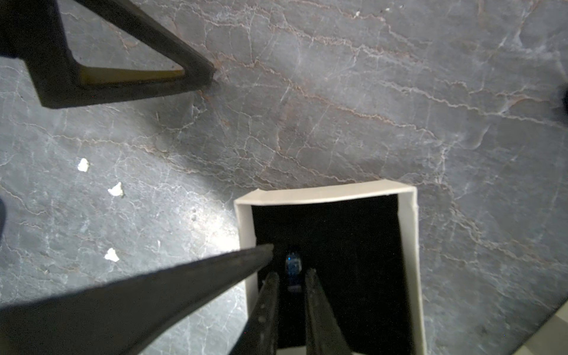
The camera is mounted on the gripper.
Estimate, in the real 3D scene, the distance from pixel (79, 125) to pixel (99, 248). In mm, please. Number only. 78
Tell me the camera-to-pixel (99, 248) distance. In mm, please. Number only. 134
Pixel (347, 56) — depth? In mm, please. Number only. 111
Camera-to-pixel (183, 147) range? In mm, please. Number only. 125
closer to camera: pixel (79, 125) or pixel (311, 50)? pixel (311, 50)
